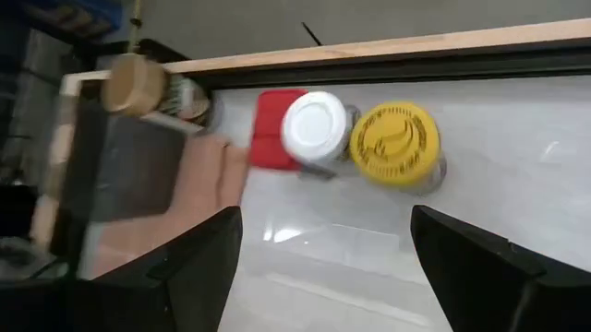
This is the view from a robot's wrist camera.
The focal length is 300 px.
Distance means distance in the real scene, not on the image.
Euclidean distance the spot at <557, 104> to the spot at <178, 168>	15.7in
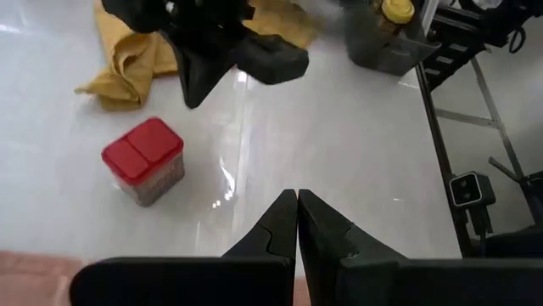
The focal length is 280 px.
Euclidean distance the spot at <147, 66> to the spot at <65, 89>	4.1in
